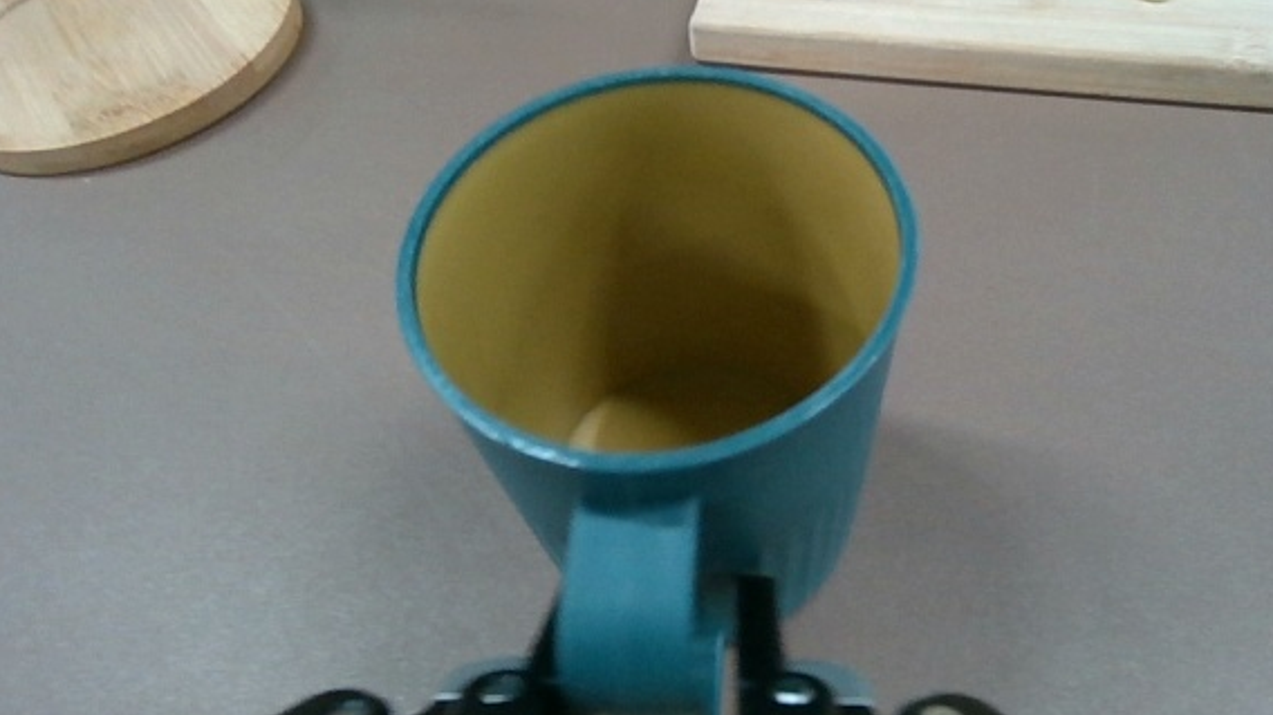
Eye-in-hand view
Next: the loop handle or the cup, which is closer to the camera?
The loop handle is the nearer one.
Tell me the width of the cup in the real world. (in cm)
Best guess: 6.6 cm.
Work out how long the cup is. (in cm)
It's about 11.2 cm long.
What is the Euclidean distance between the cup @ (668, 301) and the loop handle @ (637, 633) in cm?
roughly 9.8 cm
